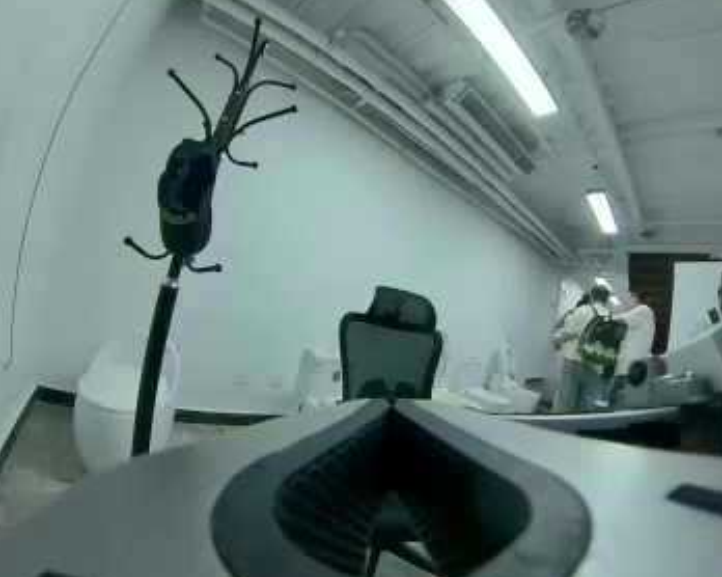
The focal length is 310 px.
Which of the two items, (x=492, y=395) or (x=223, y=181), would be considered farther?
(x=492, y=395)

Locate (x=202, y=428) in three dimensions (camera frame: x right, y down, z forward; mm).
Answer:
(-1056, 954, 1955)

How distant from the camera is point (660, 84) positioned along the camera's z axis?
52.68 inches

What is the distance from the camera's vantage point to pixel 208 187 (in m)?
0.706

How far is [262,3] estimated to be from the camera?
4.427ft

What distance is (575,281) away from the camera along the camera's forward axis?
196.34 inches

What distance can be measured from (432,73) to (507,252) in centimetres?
275.8

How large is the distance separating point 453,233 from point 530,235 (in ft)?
5.820

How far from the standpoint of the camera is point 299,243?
7.466ft

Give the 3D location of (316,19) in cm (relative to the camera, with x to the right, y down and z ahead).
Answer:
(-36.4, -194.4, 179.2)

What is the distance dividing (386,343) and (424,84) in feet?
6.923

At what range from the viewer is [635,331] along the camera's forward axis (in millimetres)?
2541

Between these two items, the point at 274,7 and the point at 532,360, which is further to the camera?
the point at 532,360

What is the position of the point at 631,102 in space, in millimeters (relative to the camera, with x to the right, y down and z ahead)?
(2066, -1357, 1631)

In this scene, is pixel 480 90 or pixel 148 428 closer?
pixel 148 428

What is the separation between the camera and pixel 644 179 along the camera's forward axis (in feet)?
8.056

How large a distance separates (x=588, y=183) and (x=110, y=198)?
14.485 ft

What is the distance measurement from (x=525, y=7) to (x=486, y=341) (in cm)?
369.5

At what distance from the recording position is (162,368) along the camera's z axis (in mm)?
1489

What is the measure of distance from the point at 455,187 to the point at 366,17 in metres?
1.987

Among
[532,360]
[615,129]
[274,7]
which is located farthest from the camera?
[532,360]

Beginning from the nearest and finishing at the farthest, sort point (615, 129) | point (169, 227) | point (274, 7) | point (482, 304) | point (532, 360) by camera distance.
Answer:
point (169, 227)
point (274, 7)
point (615, 129)
point (482, 304)
point (532, 360)

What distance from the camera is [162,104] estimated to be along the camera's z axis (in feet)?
5.220
